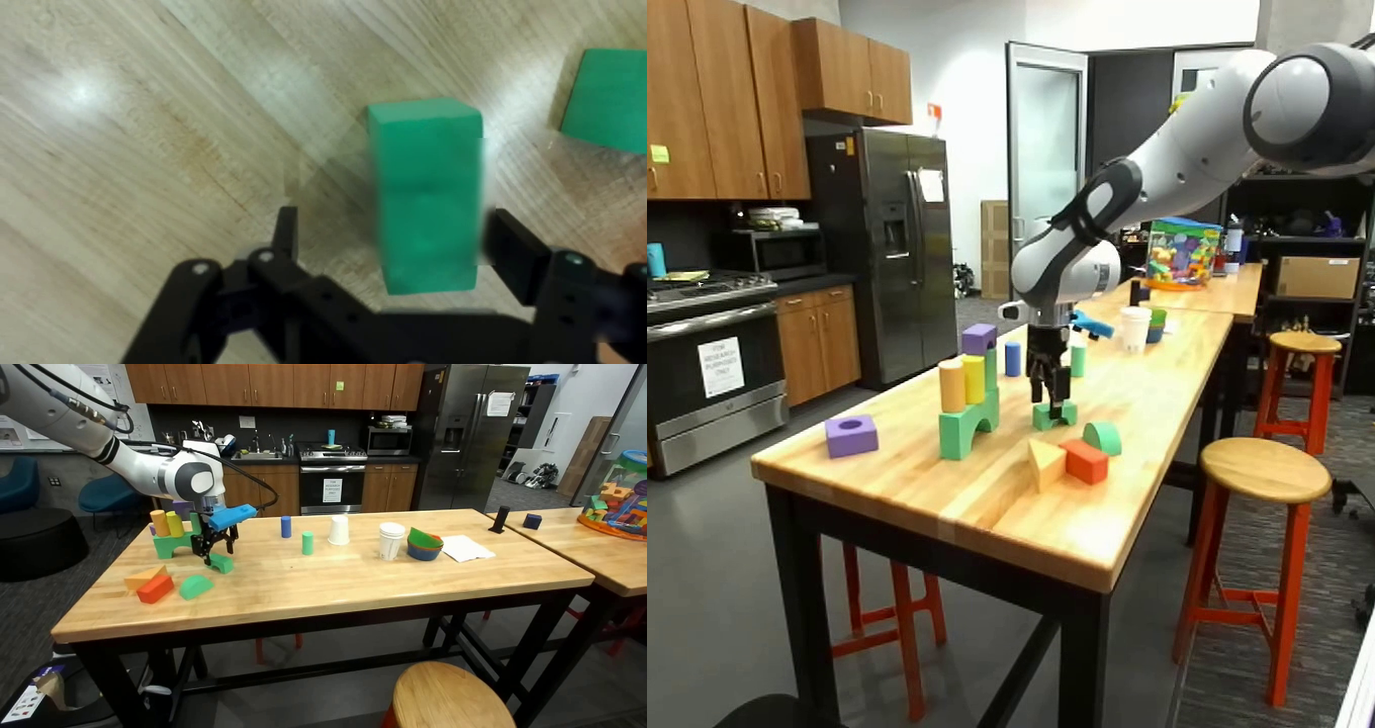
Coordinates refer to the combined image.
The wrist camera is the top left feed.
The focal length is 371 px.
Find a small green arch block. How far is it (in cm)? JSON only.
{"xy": [430, 202], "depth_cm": 14.4}
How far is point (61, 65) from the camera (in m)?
0.156
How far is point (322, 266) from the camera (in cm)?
19.4
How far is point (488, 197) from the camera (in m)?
0.182
